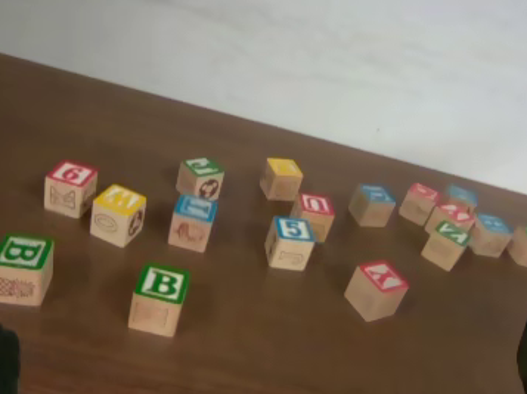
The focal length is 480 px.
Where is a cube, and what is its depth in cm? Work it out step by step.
Position in the image: (160, 292)
Opposite edges: (151, 333), (166, 265)
Apparent span = √((166 − 151)² + (333 − 265)²) = 70 px
Physical span ≈ 4.3 cm
Depth = focal length × physical span ÷ apparent span = 480 × 4.3 ÷ 70 = 29.5 cm
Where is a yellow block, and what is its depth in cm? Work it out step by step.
Position in the image: (117, 199)
Opposite edges: (104, 193), (139, 208)
Apparent span = √((139 − 104)² + (208 − 193)²) = 38 px
Physical span ≈ 3.0 cm
Depth = focal length × physical span ÷ apparent span = 480 × 3.0 ÷ 38 = 37.9 cm
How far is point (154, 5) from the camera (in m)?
0.570
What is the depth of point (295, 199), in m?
0.436
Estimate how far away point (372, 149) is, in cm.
63.4
